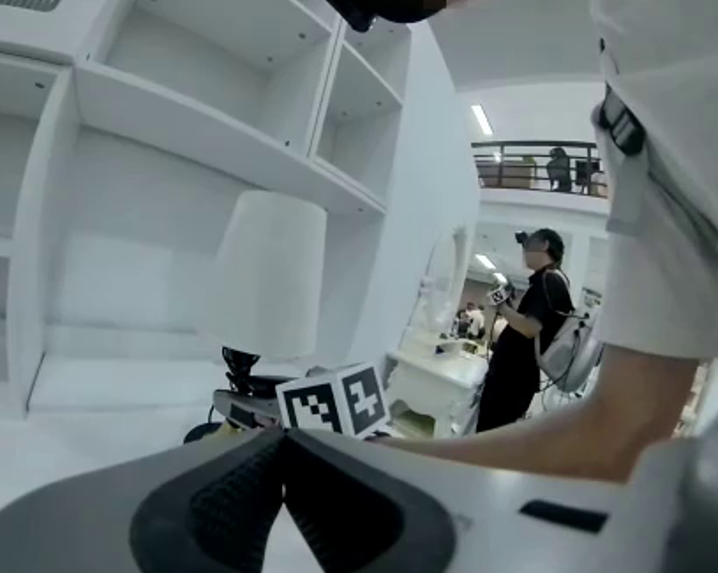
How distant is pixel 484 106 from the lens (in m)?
4.739

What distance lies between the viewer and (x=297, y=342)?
0.296m

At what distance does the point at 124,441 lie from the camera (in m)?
0.250

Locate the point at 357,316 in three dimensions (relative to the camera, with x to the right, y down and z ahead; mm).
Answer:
(-3, 83, 747)

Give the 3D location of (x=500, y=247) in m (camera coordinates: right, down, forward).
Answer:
(2.602, -0.704, 4.892)

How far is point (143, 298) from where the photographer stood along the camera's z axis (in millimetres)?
480

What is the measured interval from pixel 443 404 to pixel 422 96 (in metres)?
1.574

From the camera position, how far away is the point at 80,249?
1.156ft

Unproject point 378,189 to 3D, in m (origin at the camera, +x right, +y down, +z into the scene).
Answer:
(0.061, -0.269, 0.739)

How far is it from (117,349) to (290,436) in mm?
613

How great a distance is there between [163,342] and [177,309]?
9.3 cm

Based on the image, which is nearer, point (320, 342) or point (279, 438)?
point (279, 438)

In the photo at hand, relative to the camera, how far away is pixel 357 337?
30.02 inches

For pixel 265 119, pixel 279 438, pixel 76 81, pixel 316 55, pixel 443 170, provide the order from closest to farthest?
1. pixel 279 438
2. pixel 76 81
3. pixel 316 55
4. pixel 265 119
5. pixel 443 170

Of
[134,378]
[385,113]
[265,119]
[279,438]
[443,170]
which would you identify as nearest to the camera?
[279,438]

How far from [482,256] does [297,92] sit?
5.516 meters

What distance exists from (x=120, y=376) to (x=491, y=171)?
17.776ft

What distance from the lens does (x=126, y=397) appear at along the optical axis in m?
0.334

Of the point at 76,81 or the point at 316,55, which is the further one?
the point at 316,55

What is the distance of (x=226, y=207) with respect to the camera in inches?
24.04

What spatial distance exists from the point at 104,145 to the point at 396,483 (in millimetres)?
687

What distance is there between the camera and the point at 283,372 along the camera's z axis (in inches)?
29.56

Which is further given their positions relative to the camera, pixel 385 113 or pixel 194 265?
pixel 385 113
